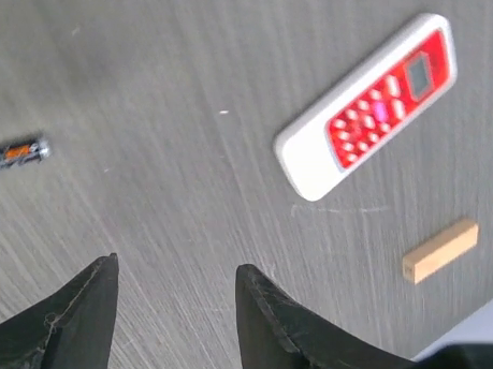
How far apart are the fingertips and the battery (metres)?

I estimate 0.11 meters.

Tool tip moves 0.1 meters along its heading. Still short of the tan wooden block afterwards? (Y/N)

Y

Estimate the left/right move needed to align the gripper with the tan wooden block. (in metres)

Estimate: 0.24 meters to the right.

